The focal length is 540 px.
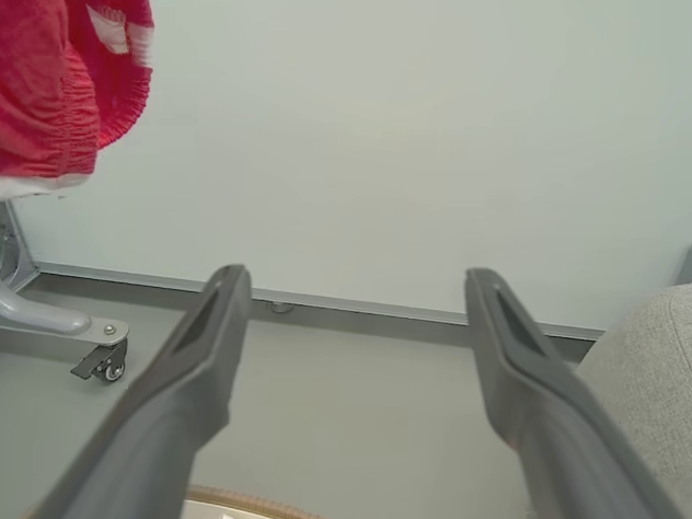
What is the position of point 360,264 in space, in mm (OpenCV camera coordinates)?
(21, 7, 752)

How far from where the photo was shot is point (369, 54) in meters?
0.595

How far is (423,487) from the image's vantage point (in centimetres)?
62.7

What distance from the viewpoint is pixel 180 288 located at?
0.836 meters

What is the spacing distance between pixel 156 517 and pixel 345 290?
2.346 ft

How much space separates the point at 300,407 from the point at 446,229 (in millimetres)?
304

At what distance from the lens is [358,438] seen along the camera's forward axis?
683 mm

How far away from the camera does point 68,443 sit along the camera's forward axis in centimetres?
67.2

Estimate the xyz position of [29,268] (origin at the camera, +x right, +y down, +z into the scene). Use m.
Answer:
(-0.514, 0.016, 0.858)

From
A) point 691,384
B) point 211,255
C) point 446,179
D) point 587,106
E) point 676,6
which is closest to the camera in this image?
point 691,384

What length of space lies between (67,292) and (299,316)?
0.409m

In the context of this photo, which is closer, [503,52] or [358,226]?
[503,52]

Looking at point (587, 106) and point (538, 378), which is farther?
point (587, 106)

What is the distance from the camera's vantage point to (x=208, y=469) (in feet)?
2.111

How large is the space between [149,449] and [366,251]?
672 millimetres

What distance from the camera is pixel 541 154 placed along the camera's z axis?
24.54 inches

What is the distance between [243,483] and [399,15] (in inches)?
21.82

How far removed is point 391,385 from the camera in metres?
0.756

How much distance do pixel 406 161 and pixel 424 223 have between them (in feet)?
0.292

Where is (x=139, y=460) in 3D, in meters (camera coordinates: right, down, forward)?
(-0.026, 0.025, 0.067)

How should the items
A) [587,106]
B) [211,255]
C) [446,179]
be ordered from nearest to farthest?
[587,106]
[446,179]
[211,255]

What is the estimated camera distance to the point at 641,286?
693 mm

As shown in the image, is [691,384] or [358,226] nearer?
[691,384]
